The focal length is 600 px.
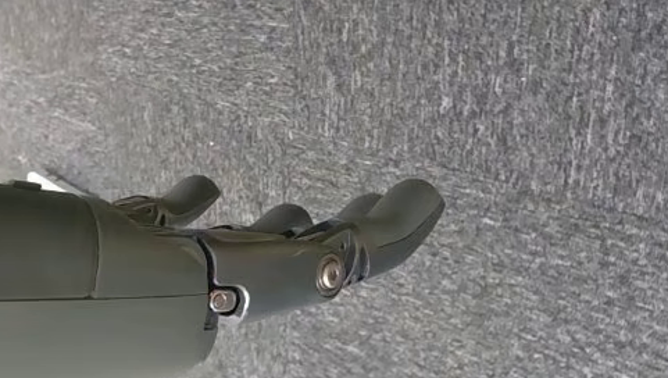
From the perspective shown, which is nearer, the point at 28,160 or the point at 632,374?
the point at 632,374

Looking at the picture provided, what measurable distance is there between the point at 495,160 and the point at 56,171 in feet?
3.148

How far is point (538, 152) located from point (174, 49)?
0.542 m

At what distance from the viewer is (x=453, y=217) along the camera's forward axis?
65.3 cm

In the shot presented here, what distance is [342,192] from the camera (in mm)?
739

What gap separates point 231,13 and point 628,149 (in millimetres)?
493

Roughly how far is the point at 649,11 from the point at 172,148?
67.4 centimetres

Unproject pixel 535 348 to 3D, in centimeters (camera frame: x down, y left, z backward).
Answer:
(16.0, -20.1, -63.9)

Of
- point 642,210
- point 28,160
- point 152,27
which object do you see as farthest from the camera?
point 28,160

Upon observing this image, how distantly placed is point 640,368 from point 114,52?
0.845 meters

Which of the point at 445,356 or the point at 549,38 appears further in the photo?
the point at 445,356

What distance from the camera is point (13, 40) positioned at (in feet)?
3.892

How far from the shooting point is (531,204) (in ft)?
1.956

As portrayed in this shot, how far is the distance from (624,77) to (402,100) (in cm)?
21.5

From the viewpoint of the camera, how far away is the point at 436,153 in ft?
2.108

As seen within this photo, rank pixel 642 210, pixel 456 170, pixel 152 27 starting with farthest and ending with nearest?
pixel 152 27
pixel 456 170
pixel 642 210

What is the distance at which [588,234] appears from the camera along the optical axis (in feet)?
1.878

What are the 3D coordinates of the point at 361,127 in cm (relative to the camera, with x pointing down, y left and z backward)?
(-7.2, -3.0, -69.3)

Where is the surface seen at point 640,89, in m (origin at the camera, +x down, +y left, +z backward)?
(-0.082, -0.248, -0.510)

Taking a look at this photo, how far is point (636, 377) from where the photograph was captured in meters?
0.585

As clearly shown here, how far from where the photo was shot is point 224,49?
2.609 ft

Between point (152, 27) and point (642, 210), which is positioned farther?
point (152, 27)

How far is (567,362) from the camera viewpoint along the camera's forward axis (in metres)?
0.623
